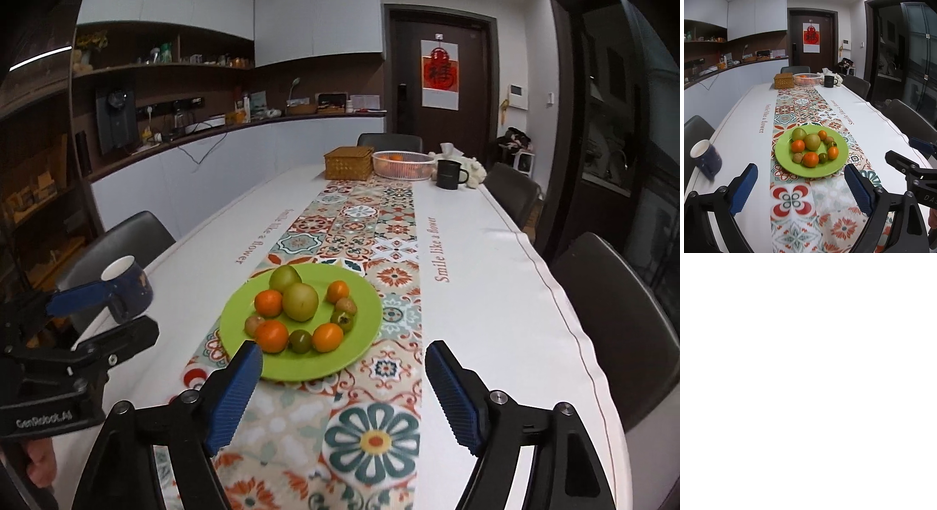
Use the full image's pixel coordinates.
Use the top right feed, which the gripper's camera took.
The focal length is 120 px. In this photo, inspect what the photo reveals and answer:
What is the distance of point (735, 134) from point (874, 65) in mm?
2130

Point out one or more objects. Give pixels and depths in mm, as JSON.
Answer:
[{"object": "wicker box", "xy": [784, 80], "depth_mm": 878}, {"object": "dark blue mug", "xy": [706, 155], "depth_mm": 219}, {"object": "black mug", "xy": [829, 81], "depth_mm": 930}, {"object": "white basket", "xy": [806, 78], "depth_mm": 932}, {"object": "green plate", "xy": [786, 154], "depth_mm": 330}]

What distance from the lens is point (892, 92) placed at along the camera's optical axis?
1.982 metres

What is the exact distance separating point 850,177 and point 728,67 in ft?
6.503

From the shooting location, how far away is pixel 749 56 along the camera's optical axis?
1.681 m

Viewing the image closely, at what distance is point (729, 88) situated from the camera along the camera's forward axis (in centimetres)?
134.1

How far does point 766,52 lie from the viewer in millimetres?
1709

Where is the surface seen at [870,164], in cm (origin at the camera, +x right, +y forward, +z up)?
(18.1, 31.5, -11.2)

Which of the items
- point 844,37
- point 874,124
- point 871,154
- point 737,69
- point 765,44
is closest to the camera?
point 871,154

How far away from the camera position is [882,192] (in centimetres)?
6.6

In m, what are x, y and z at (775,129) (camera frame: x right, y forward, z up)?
(-0.134, 0.451, -0.010)

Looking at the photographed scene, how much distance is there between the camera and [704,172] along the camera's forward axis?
19.9 cm

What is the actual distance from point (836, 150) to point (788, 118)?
281 millimetres

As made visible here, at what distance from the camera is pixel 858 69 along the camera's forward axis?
6.225 ft

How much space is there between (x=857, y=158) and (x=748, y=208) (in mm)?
327

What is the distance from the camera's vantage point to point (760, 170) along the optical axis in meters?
0.289

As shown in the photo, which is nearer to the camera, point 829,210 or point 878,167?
point 829,210

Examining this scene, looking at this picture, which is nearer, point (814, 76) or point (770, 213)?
point (770, 213)
